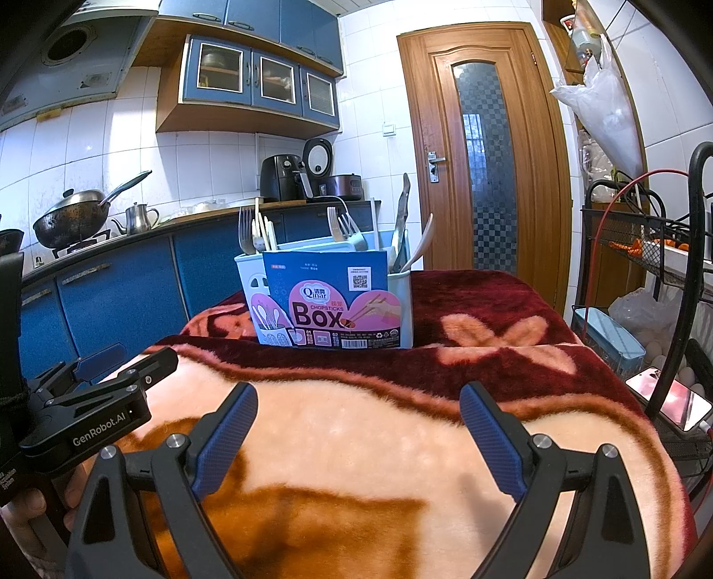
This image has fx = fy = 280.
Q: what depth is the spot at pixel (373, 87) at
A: 1296 millimetres
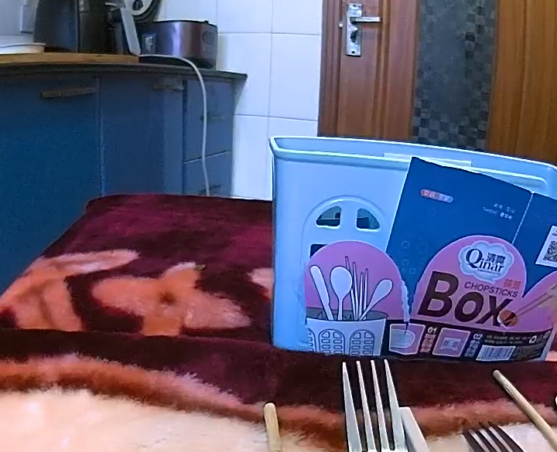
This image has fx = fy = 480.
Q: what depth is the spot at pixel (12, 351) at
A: 223 millimetres
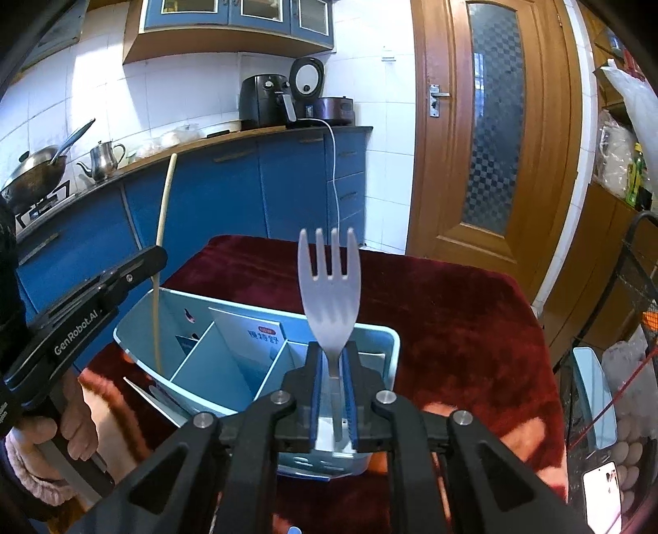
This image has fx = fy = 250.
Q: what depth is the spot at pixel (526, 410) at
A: 169 millimetres
